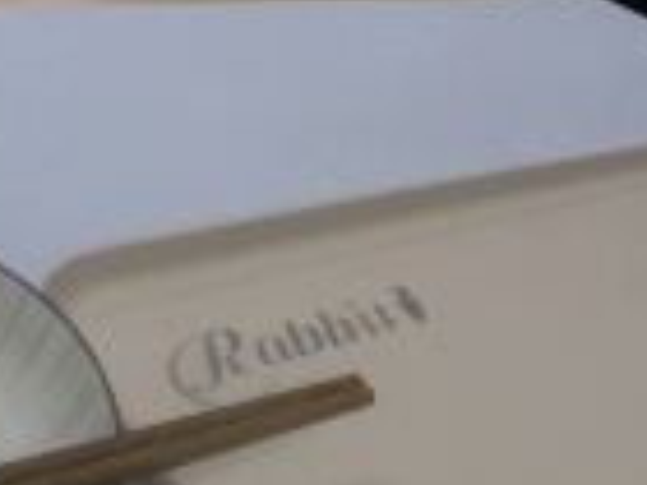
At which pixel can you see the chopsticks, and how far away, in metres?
(122, 464), 0.183 metres

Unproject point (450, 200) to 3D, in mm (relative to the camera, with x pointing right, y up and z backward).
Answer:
(48, 15, -395)

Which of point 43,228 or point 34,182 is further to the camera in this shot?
point 34,182

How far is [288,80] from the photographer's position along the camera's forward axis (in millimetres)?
493

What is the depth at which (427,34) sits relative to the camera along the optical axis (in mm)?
614

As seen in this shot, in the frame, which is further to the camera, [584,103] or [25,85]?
[584,103]

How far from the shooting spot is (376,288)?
0.332m

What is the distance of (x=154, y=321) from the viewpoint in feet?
0.936

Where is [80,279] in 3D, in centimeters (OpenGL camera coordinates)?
(-7.0, -1.1, -28.5)

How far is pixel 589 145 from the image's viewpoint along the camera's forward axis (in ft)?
1.682

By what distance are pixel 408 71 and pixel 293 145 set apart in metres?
0.145

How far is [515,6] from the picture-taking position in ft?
2.351

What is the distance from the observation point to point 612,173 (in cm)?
46.7

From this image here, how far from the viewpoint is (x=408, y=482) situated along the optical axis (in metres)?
0.252

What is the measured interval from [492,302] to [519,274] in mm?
28

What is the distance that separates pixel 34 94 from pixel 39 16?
0.313 feet

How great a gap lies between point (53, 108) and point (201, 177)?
0.073 m

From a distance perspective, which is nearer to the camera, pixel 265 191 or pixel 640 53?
pixel 265 191
